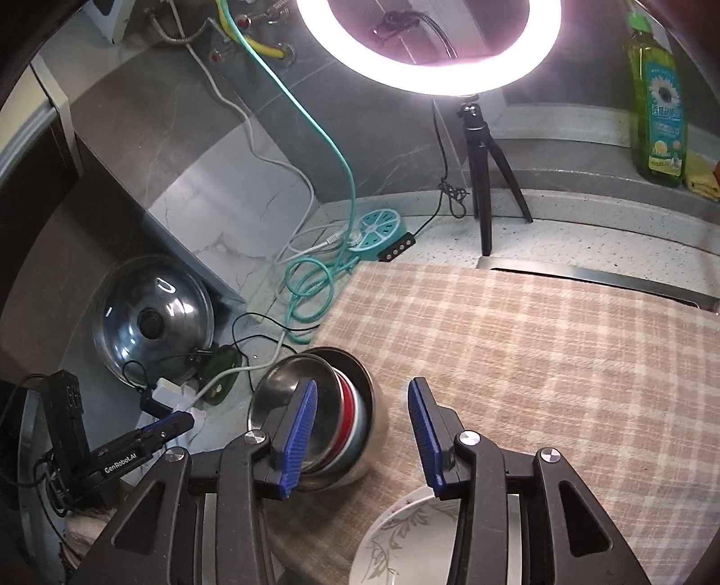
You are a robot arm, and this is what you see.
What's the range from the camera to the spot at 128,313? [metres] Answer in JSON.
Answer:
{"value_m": 0.452}
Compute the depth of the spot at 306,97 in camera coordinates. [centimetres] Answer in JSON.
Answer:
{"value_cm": 36.8}
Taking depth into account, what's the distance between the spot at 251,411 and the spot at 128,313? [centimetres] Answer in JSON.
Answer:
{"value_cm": 46.5}
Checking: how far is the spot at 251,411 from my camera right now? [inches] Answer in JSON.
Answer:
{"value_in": 9.7}
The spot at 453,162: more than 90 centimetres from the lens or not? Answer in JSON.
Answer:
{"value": false}
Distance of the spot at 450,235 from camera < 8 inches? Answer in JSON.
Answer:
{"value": false}
